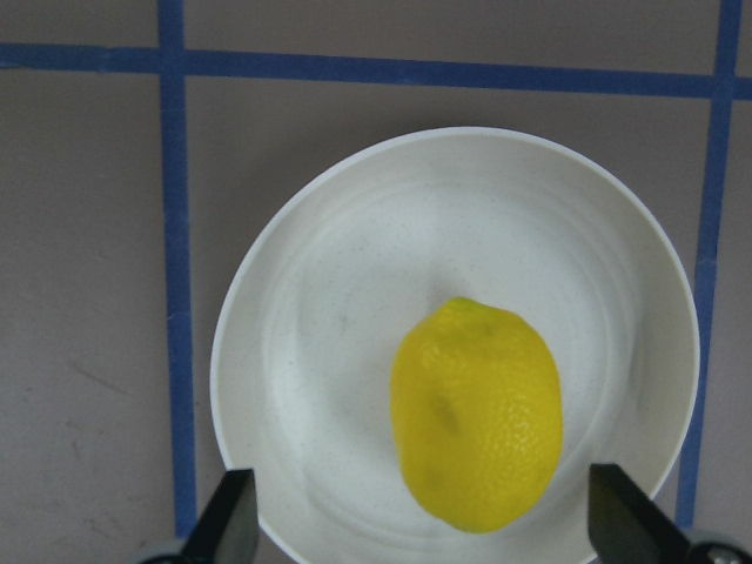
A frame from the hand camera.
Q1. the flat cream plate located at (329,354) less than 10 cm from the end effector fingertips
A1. Yes

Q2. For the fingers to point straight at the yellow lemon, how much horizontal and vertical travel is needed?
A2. 2.0 cm to the right and 1.3 cm up

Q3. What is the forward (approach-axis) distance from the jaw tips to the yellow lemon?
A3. Roughly 2.0 cm

